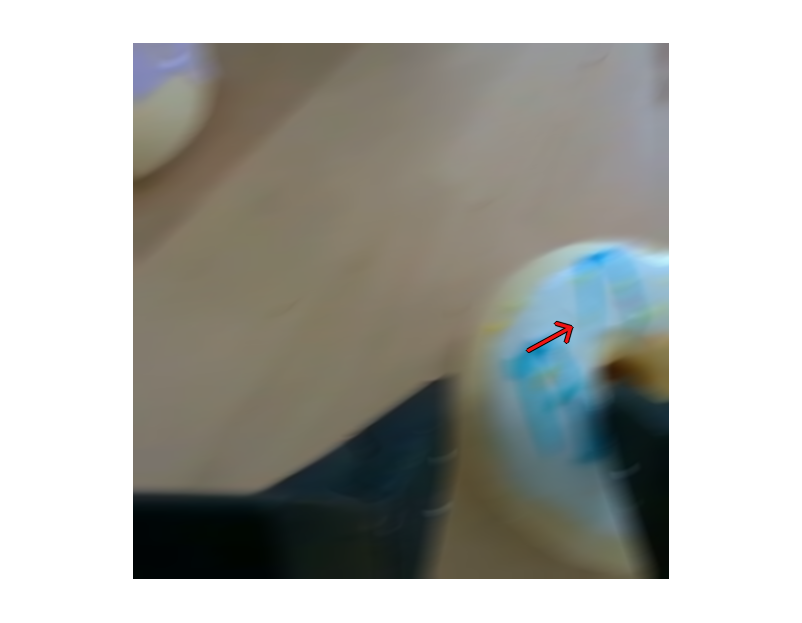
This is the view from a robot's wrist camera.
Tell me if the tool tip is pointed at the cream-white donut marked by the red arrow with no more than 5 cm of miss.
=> yes
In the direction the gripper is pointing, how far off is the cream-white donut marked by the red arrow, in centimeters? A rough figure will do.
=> 1 cm
